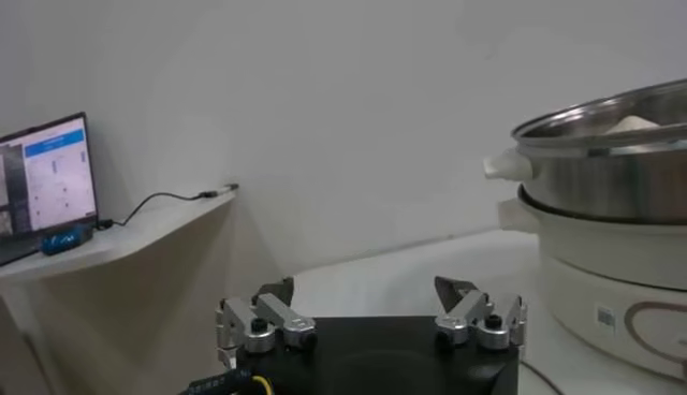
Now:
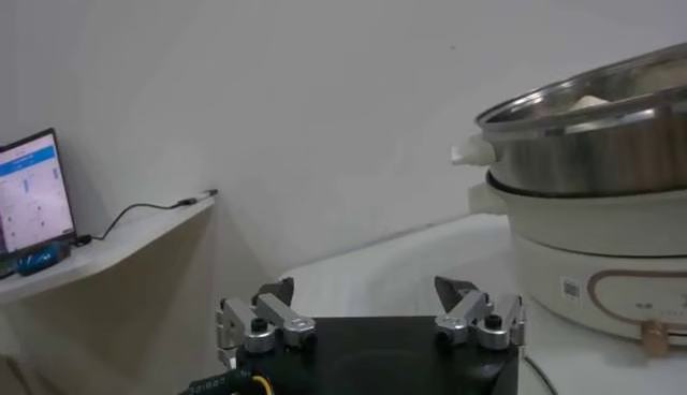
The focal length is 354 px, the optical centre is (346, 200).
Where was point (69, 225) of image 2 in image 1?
[92, 209]
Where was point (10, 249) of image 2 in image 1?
[34, 228]
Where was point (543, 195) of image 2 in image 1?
[582, 217]
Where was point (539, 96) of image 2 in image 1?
[580, 112]
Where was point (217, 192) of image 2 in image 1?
[238, 187]
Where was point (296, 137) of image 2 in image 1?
[321, 138]
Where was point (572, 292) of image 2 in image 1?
[607, 321]
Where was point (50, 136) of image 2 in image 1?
[81, 120]
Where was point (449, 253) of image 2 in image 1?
[469, 267]
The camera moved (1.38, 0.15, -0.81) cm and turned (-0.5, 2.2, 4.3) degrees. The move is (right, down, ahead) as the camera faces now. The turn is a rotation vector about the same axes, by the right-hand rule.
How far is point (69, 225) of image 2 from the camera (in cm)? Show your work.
In image 1: (92, 209)
Lens distortion: small
With the camera's turn undone = (92, 209) rotated by (0.5, -2.2, -4.3) degrees = (72, 226)
Disparity in x = 72 - 69 = 3 px, too small to triangulate
Estimated depth ≈ 73.3 cm
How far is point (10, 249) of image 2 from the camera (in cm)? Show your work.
In image 1: (34, 228)
Lens distortion: small
With the camera's turn undone = (34, 228) rotated by (0.5, -2.2, -4.3) degrees = (12, 250)
Disparity in x = 12 - 10 = 2 px, too small to triangulate
Estimated depth ≈ 75.8 cm
